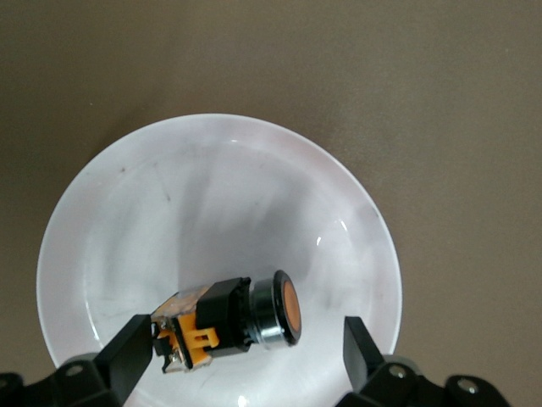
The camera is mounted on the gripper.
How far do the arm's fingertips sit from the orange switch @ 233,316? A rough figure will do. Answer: 2 cm.
